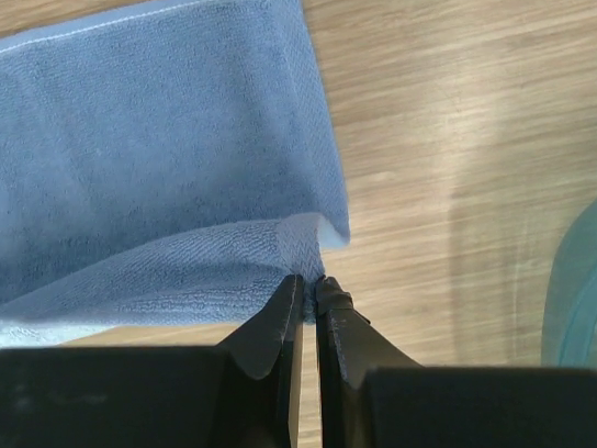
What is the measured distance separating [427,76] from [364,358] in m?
0.166

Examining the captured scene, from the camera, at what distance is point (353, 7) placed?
197 mm

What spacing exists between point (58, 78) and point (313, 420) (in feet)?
0.843

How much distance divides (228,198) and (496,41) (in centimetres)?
15.3

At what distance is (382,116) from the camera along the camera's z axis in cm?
21.4

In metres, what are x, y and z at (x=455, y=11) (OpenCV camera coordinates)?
(0.072, -0.097, 0.194)

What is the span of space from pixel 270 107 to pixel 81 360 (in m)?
0.194

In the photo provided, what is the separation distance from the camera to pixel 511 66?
0.201 metres

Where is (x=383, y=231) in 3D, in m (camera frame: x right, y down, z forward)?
(0.047, 0.004, 0.237)

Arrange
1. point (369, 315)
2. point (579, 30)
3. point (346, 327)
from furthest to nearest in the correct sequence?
point (369, 315)
point (579, 30)
point (346, 327)

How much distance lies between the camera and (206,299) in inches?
7.07

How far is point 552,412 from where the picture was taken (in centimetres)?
3.1

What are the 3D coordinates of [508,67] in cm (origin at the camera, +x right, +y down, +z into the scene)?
(10.0, -7.5, 20.1)

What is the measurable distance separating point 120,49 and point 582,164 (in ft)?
0.783

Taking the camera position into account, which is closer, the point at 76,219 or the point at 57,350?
the point at 57,350

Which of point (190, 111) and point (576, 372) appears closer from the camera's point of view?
point (576, 372)

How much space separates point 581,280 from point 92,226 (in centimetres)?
24.5

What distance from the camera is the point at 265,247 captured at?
17.7cm

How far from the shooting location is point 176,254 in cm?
19.7

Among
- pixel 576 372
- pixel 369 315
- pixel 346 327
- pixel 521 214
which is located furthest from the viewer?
pixel 369 315

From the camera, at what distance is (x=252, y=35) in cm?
20.4

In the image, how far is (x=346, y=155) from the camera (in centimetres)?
22.3

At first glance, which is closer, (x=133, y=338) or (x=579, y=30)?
(x=579, y=30)
